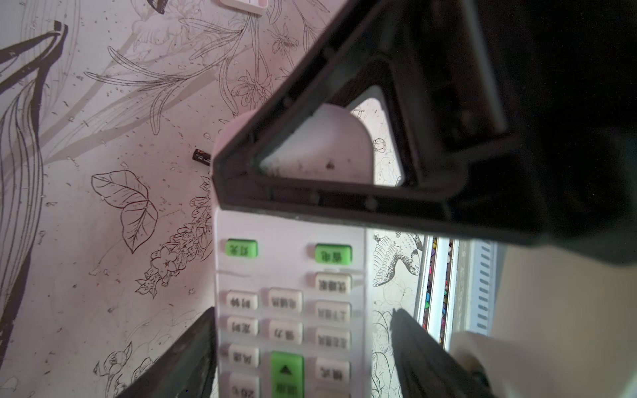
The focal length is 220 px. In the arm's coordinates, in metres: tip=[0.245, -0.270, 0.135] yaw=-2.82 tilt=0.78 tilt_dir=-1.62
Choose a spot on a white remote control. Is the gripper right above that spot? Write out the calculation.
White remote control: pixel (290, 276)
Where the gripper would land: (303, 324)
Offset right in the picture ~ -0.012 m
Offset up in the picture ~ 0.020 m
Picture right, in the arm's axes = (cos(yaw), sin(yaw)) = (cos(-2.82), sin(-2.82)) = (-0.949, -0.316)
Picture up, in the arm's axes = (-sin(yaw), cos(yaw)) = (0.316, -0.949)
Move = offset right * picture right + offset up * picture up = -0.012 * (-0.949, -0.316) + 0.020 * (0.316, -0.949) = (0.018, -0.015) m
Target = tip + move = (0.245, -0.270) + (0.018, -0.015) = (0.263, -0.285) m
Distance to move = sqrt(0.018**2 + (-0.015)**2) = 0.023 m
Lined up (within 0.02 m)? 0.023 >= 0.02, so no
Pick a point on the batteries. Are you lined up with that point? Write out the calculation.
Batteries: pixel (201, 156)
Where the gripper would land: (303, 324)
Offset right in the picture ~ -0.058 m
Offset up in the picture ~ 0.111 m
Picture right, in the arm's axes = (cos(yaw), sin(yaw)) = (cos(-2.82), sin(-2.82)) = (-0.949, -0.316)
Picture up, in the arm's axes = (-sin(yaw), cos(yaw)) = (0.316, -0.949)
Move = offset right * picture right + offset up * picture up = -0.058 * (-0.949, -0.316) + 0.111 * (0.316, -0.949) = (0.090, -0.087) m
Target = tip + move = (0.245, -0.270) + (0.090, -0.087) = (0.335, -0.357) m
Distance to move = sqrt(0.090**2 + (-0.087)**2) = 0.125 m
Lined up (within 0.02 m)? 0.125 >= 0.02, so no
